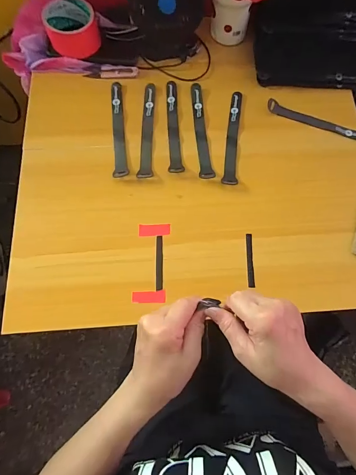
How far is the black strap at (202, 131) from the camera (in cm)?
52.7
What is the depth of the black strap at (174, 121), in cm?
52.9
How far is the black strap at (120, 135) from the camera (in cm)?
52.3
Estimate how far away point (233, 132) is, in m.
0.52
